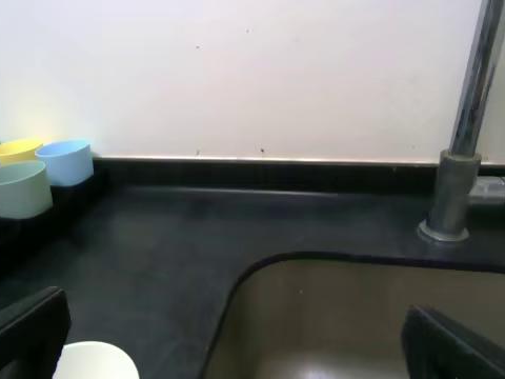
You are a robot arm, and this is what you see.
If this image had been mistakenly mirrored left-to-right, on which side of the mint cup at x=16, y=184 would the white cup at x=93, y=359 appear, left or right?
A: left
B: right
A
To move the view from the faucet at x=462, y=190 over to the mint cup at x=16, y=184, should the camera pan right or left?
A: right
B: left
B
Cutting the print down the middle and keeping only the left piece, would you still have most of the white cup at x=93, y=359?
A: yes
B: no
A
Would the faucet at x=462, y=190 appear on the right or left if this photo were shown mirrored?
A: left
B: right
A
If pixels are streamed from the bottom row upward, does the white cup at x=93, y=359 arrive before the faucet at x=462, y=190?
A: no
B: yes
B
